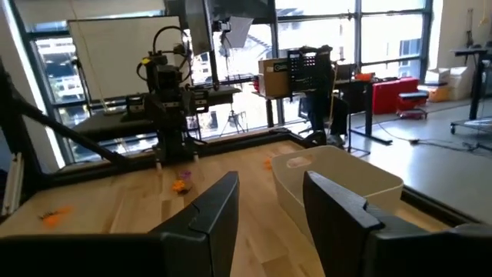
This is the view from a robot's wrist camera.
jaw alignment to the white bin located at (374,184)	right by 186 millimetres; down by 150 millimetres
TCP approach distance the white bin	249 millimetres
